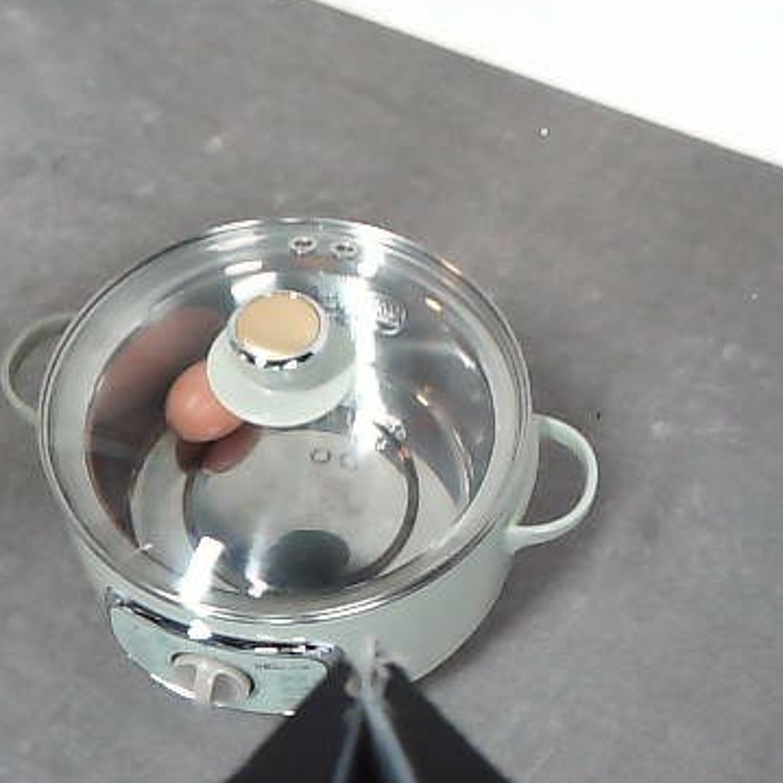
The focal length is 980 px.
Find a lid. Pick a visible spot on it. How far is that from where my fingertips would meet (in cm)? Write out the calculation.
Where the fingertips would meet: at (374, 681), depth ≈ 13.4 cm
Lid: at (336, 380), depth ≈ 44.9 cm
Ahead = object depth - fingertip depth = 44.9 - 13.4 = 31.5 cm
Right of the fingertips ≈ -1.7 cm
Down from the fingertips ≈ -7.7 cm
Total distance = √(ahead² + right² + down²) = √(31.5² + (-1.7)² + (-7.7)²) = 32.5 cm
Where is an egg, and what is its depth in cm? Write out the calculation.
Location: (195, 413)
Edge pixels: (177, 379), (216, 439)
Span in pixels = √((216 - 177)² + (439 - 379)²) = 72 px
Actual span ≈ 4.0 cm
Depth = focal length × actual span / span in pixels = 980 × 4.0 / 72 = 54.4 cm
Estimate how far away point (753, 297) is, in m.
0.693
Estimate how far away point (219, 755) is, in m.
0.528
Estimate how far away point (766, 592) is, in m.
0.577
